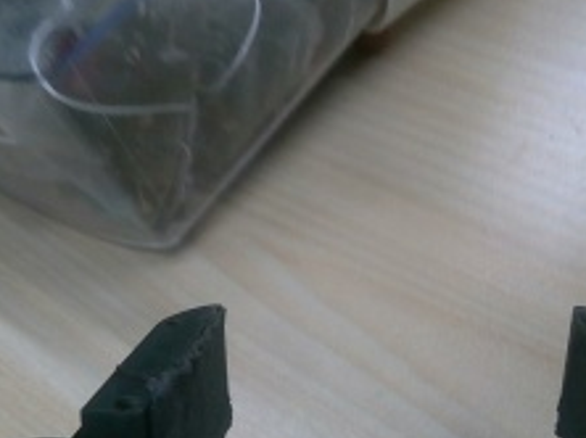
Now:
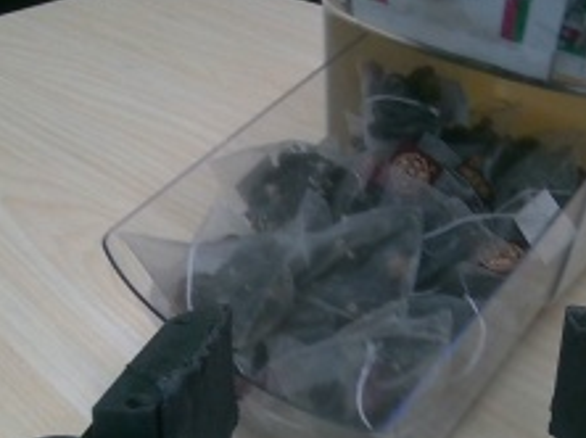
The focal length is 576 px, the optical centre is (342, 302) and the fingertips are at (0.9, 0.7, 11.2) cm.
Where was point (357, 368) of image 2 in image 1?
[44, 25]
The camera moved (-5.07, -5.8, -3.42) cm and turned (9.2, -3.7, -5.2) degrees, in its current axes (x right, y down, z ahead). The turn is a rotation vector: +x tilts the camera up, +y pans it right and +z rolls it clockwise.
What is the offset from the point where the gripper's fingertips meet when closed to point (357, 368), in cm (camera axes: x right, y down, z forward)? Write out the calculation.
In image 1: (44, 25)
Lens distortion: small
Corrected for the turn = (44, 25) rotated by (-9.2, 3.7, 5.2) degrees = (126, 116)
Shift in y = 116 - 368 = -252 px
Pixels from centre = 116 - 302 = -186 px
Depth = (focal length · move down - pixels from centre · move ahead) / shift = (576 · (-5.8) - (-186) · (-3.42)) / (-252) = (-3340.8 - 636.12) / (-252) = -3976.92 / (-252) = 15.8 cm
Right of the camera = (x - centre x) · depth / focal length = (357 - 342) · 15.8 / 576 = 0.4 cm
Down from the camera = (y - centre y) · depth / focal length = (368 - 302) · 15.8 / 576 = 1.8 cm
Offset = (right, down, depth) - fingertips = (0.4, 1.8, 15.8) - (0.9, 0.7, 11.2) = (-0.5, 1.1, 4.6) cm
Would the fingertips close on that exact spot? no
